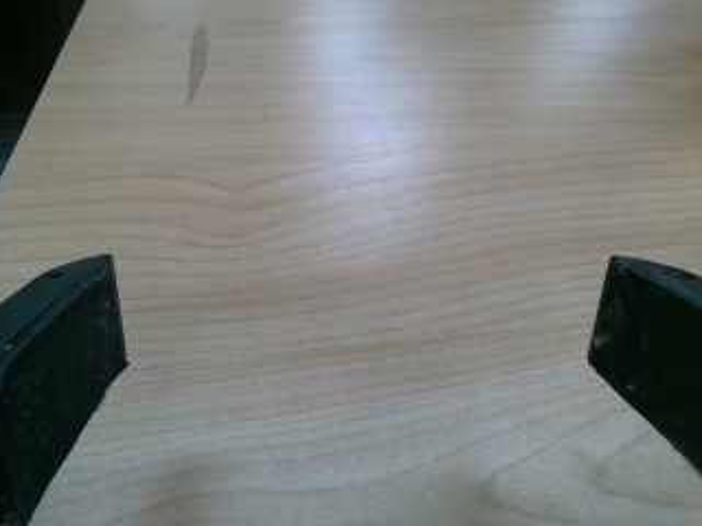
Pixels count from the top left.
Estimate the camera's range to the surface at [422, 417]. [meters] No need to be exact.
0.14 m

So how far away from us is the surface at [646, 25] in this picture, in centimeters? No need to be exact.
35 cm

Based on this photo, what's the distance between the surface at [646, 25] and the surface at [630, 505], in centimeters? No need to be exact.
34 cm

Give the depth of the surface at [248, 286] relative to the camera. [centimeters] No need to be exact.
17 cm

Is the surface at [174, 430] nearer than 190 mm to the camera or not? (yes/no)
yes

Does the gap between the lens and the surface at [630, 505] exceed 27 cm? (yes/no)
no

